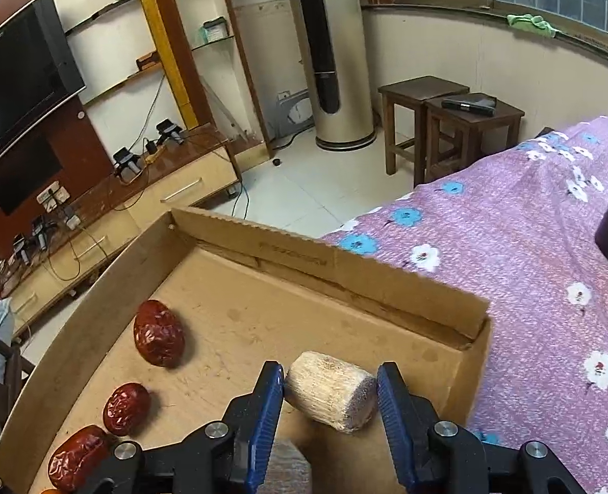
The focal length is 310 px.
Report the depth value at the tower air conditioner seen at (330, 41).
[a] 1.37 m
[b] 2.61 m
[c] 4.99 m
a
Is it the purple flowered cloth seen at (575, 346) or pixel (84, 158) that's farther from the camera?
[a] pixel (84, 158)
[b] the purple flowered cloth seen at (575, 346)
a
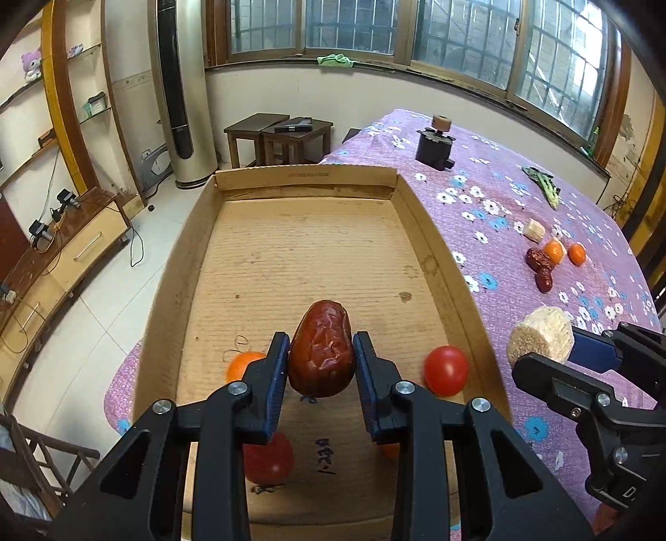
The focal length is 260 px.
Report the depth value at the dark red date seen at (320, 350).
[a] 0.04 m
[b] 0.16 m
[c] 0.07 m
[d] 0.10 m
d
Is it the tower air conditioner seen at (178, 91) or the cardboard tray seen at (308, 249) that's farther from the camera?
[a] the cardboard tray
[b] the tower air conditioner
b
